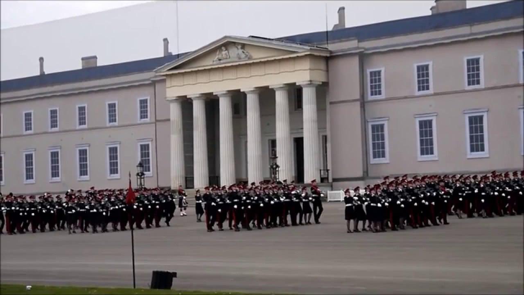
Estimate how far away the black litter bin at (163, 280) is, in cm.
1406.2
